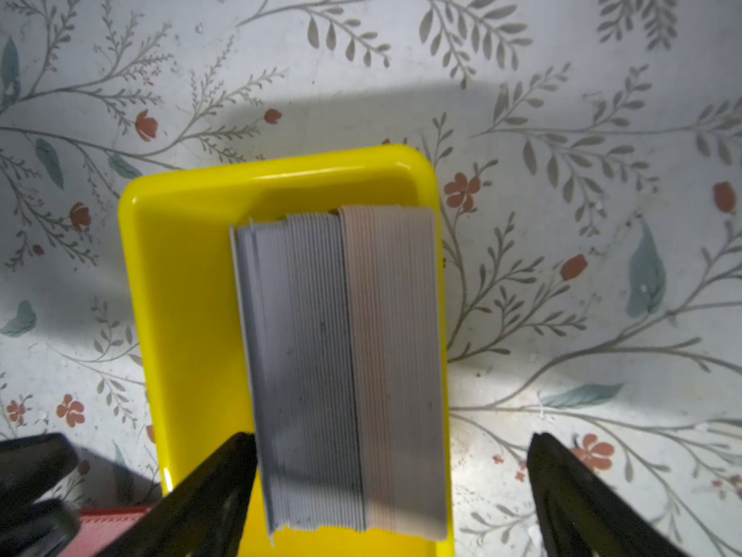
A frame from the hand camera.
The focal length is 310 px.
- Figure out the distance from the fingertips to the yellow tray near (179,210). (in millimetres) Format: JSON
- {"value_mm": 95}
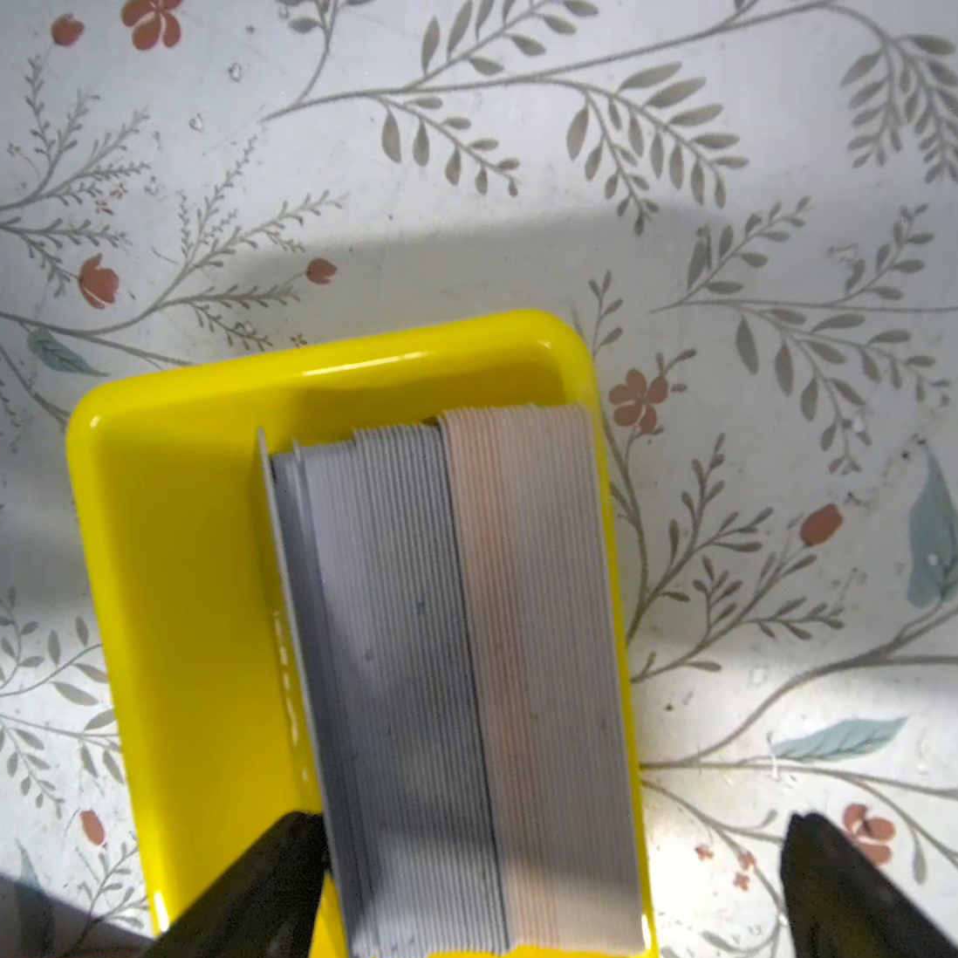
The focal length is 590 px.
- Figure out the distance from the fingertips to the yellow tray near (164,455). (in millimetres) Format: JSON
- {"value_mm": 94}
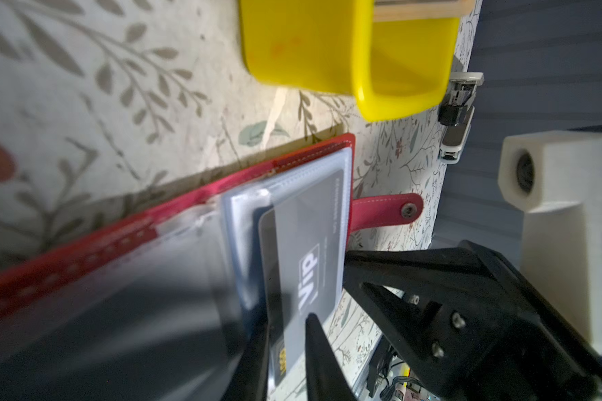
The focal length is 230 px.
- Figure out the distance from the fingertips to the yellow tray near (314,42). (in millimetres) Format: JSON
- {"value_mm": 94}
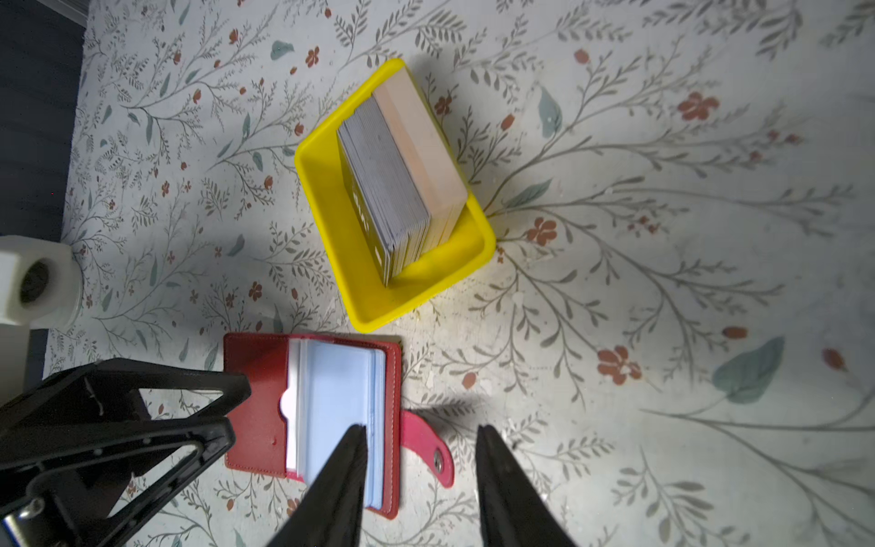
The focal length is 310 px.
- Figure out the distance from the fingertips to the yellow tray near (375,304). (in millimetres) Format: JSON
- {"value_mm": 111}
